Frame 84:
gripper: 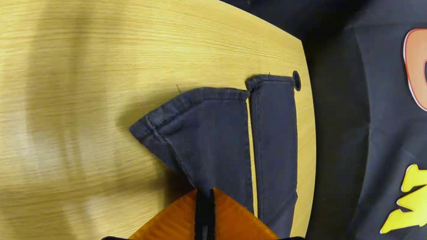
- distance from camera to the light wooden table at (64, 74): 11.1 cm
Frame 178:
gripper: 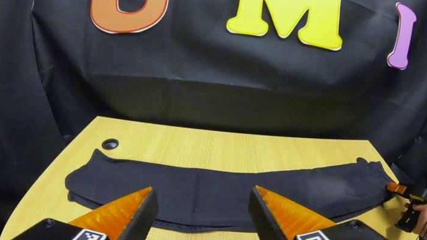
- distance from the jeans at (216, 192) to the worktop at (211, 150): 17.7 cm
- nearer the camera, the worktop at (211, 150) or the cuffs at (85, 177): the cuffs
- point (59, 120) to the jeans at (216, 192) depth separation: 26.2 cm
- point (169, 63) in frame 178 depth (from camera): 54.8 cm
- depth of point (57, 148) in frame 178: 66.8 cm
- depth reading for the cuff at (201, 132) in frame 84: 19.4 cm
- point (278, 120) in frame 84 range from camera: 32.5 cm
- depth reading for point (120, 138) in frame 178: 54.7 cm
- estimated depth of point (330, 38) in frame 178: 46.7 cm
